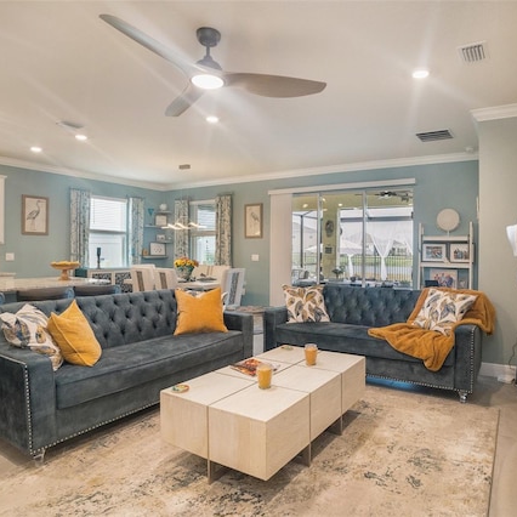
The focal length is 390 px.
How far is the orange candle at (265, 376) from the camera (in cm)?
232.8
